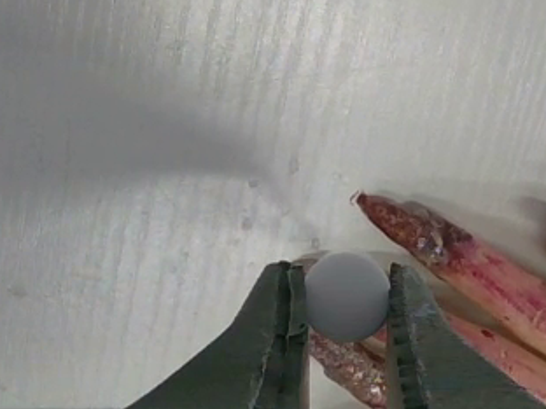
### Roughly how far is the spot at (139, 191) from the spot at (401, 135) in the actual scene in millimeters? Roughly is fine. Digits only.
66

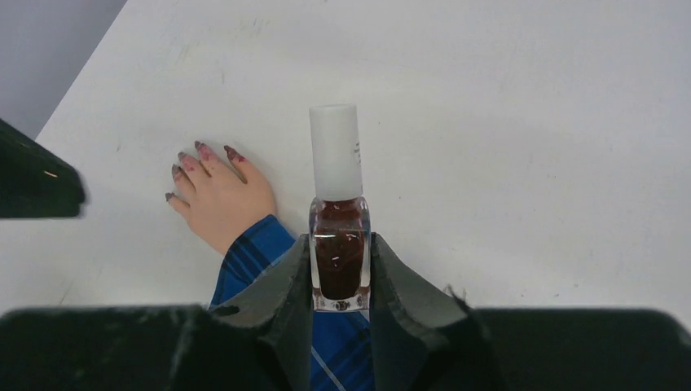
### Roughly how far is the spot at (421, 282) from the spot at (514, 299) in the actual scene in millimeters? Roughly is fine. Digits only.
229

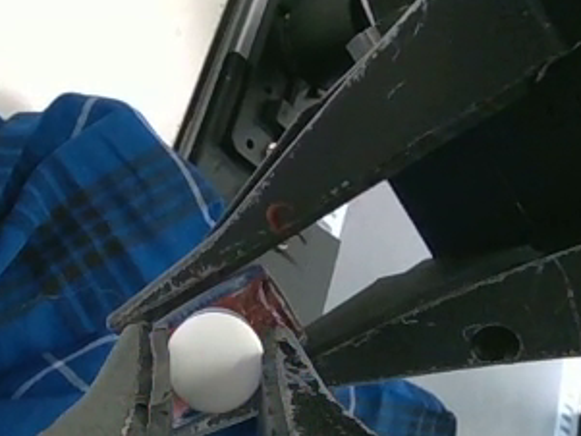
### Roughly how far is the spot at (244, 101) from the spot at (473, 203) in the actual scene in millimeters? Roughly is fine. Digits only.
343

